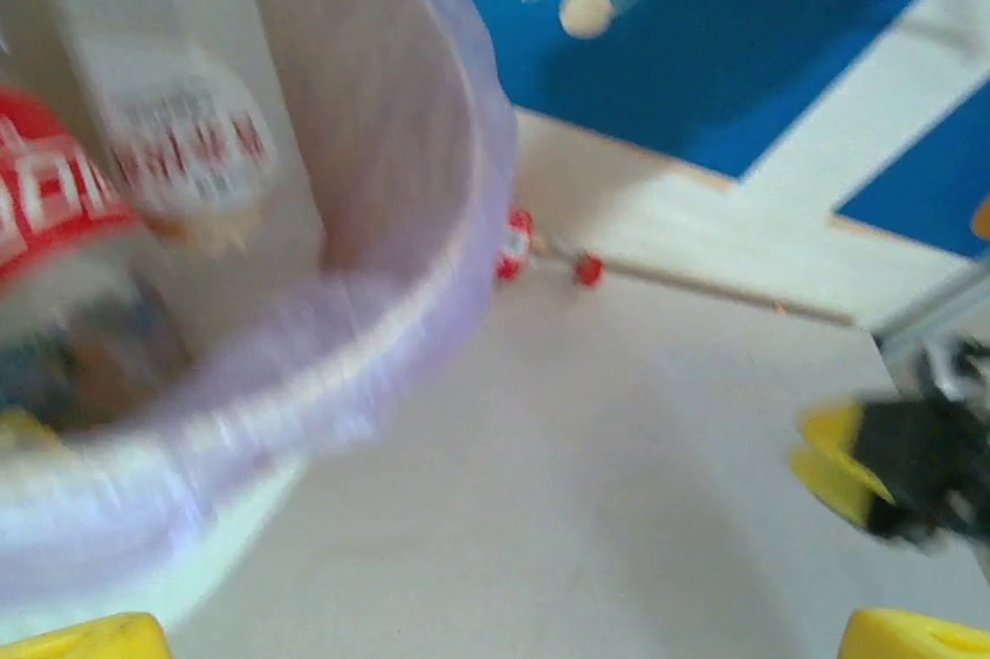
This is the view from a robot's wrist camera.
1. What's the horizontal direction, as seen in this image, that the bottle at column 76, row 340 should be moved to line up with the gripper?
right
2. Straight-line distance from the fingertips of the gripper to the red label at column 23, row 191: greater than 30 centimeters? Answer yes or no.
no
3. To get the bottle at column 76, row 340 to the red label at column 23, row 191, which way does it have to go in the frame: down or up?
up
